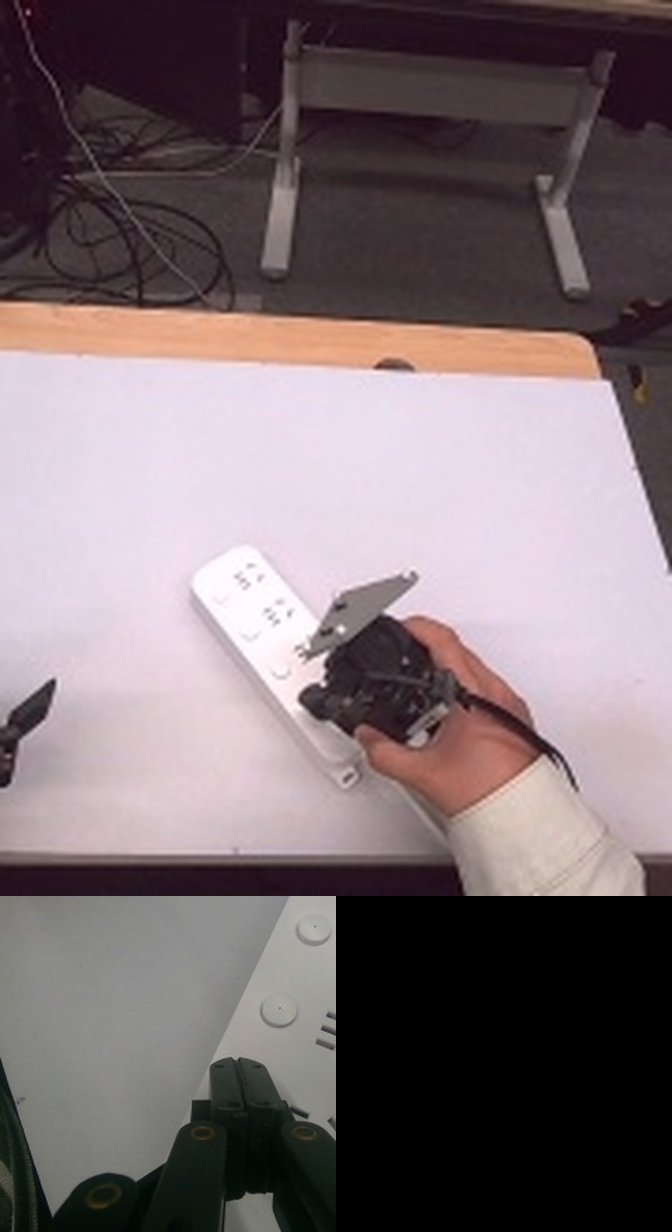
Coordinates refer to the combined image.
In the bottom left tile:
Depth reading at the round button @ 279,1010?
13 centimeters
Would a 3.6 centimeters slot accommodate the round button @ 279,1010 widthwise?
yes
